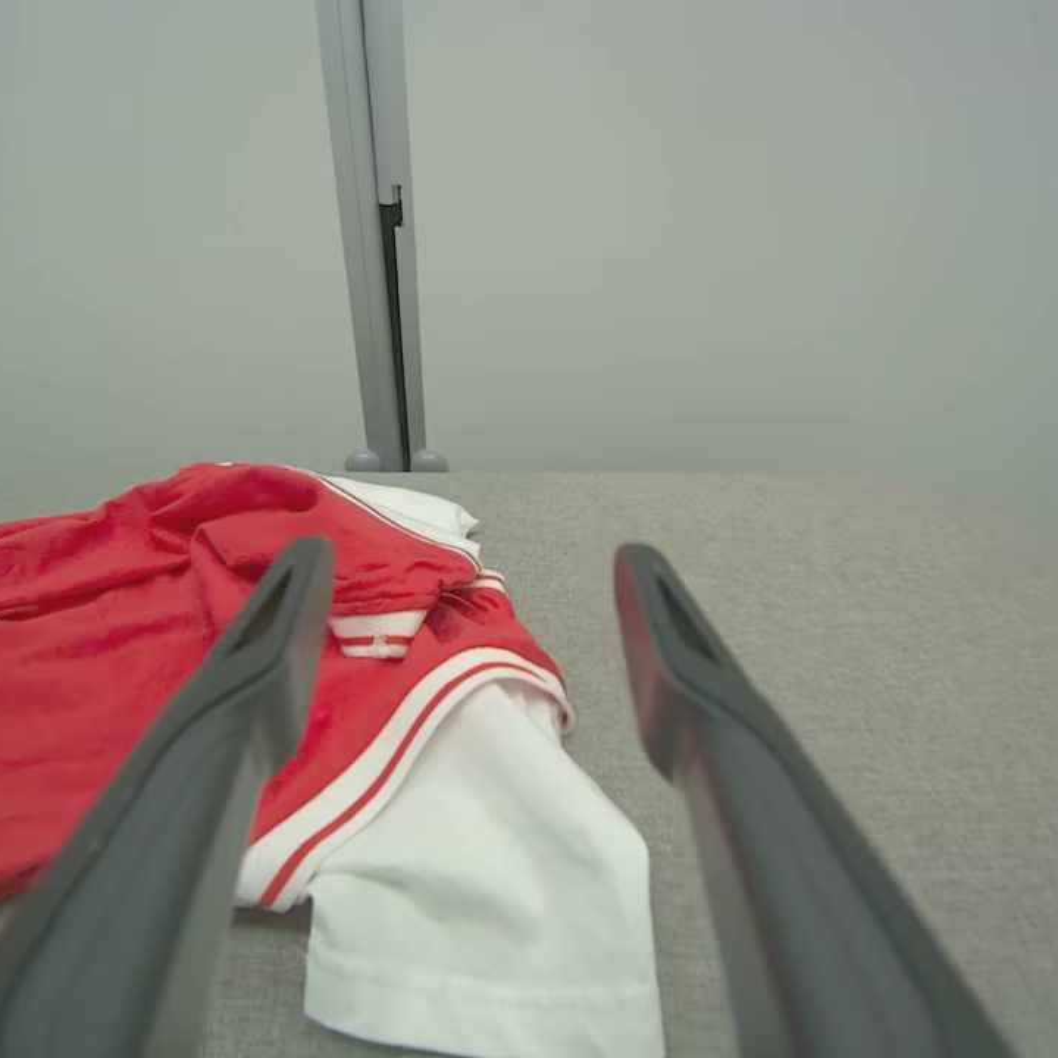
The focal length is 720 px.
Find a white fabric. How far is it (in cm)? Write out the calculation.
Position in the image: (481, 942)
Edges: (319, 869), (647, 869)
Size in pixels = 647 - 319 = 328 px
Physical size: about 8.6 cm
Depth = focal length * physical size / size in pixels = 720 * 8.6 / 328 = 18.9 cm
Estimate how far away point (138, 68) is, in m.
0.59
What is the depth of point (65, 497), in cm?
44.0
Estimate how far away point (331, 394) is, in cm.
73.3
